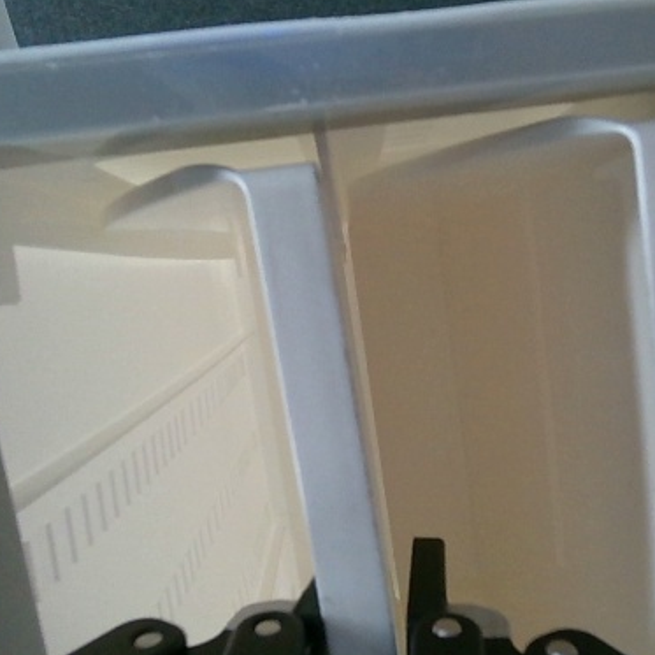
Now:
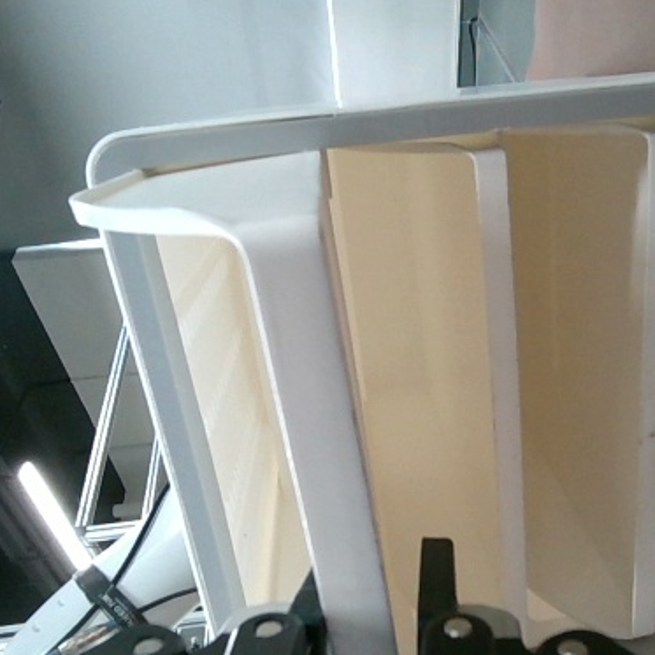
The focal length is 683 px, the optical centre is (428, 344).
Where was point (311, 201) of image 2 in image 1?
moved
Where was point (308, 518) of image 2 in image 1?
moved
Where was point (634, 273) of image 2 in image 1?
out of view
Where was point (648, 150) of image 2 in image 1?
out of view
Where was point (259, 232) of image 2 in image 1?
moved
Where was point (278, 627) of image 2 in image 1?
on the gripper
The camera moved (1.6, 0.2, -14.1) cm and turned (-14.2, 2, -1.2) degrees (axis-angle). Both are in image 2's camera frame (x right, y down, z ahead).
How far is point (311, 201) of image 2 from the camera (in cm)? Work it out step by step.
Same point in image 1: it moved, so can't triangulate
Estimated depth ≈ 11.7 cm
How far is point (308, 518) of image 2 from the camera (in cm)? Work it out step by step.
Same point in image 1: it moved, so can't triangulate
Estimated depth ≈ 11.8 cm
